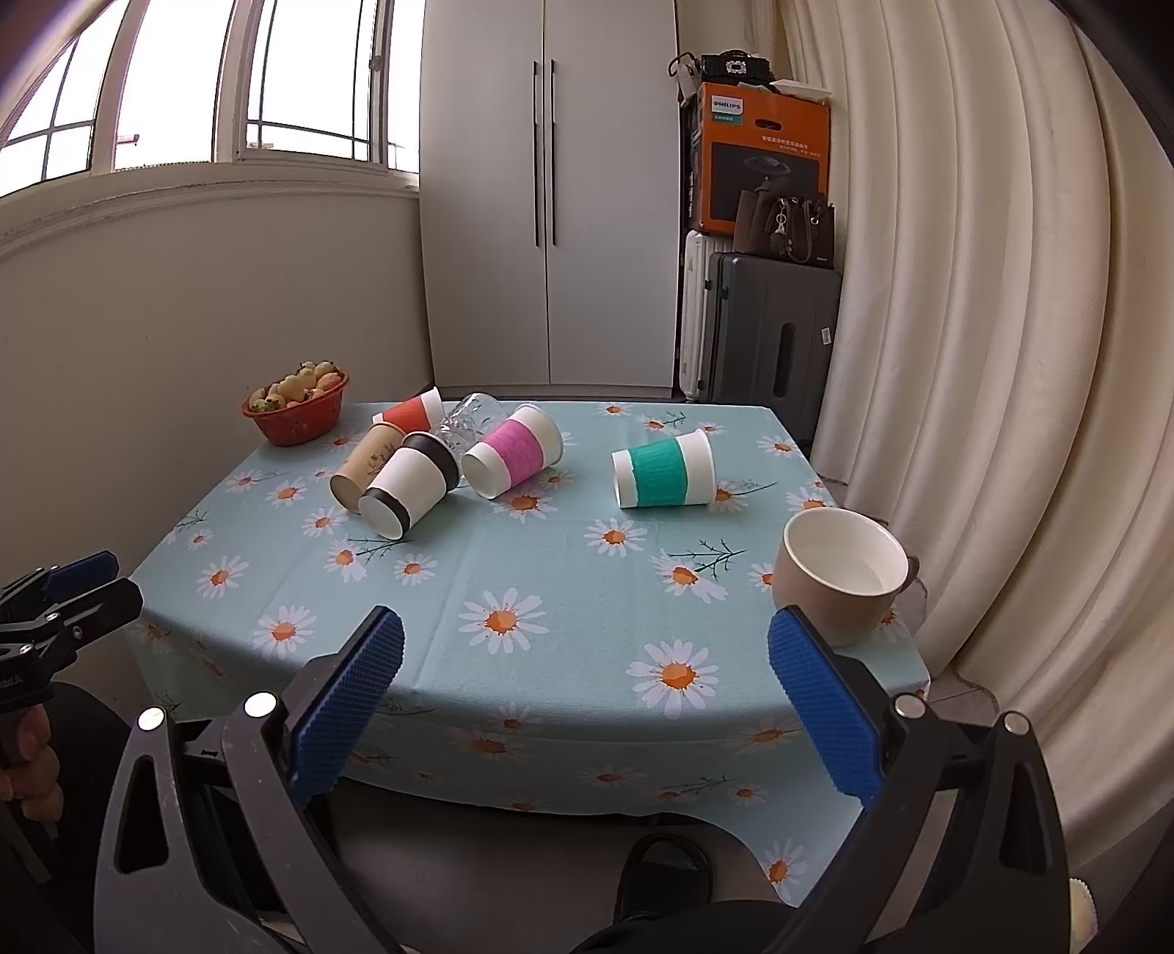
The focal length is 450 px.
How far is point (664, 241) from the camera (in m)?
1.47
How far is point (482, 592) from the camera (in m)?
0.34
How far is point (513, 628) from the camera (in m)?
0.31
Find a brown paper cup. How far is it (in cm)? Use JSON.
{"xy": [352, 478], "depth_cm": 40.5}
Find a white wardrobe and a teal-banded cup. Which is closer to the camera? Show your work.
White wardrobe: at (548, 104), depth ~ 119.8 cm
Teal-banded cup: at (666, 472), depth ~ 40.4 cm
Compare the depths: 40.4 < 119.8
Answer: teal-banded cup
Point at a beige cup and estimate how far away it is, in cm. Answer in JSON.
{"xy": [841, 568], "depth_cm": 31.4}
